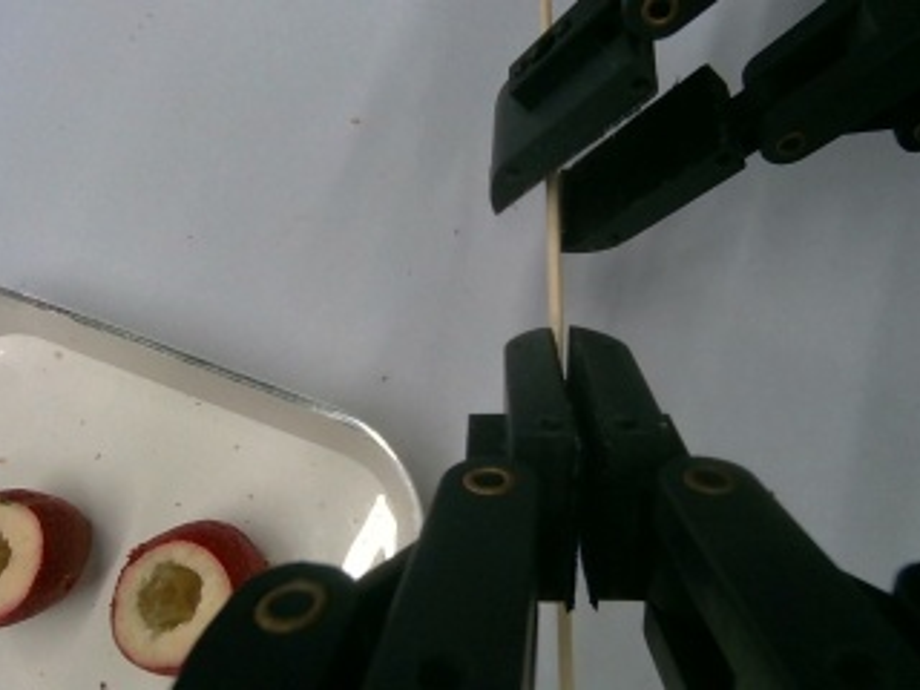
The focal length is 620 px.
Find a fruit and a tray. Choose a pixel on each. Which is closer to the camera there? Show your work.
Fruit: at (4, 556), depth ≈ 13.8 cm
Tray: at (38, 401), depth ≈ 15.9 cm
Comparison: 13.8 < 15.9
Closer to the camera: fruit
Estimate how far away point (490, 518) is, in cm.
6.4
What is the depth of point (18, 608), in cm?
12.9
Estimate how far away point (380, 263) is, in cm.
16.7
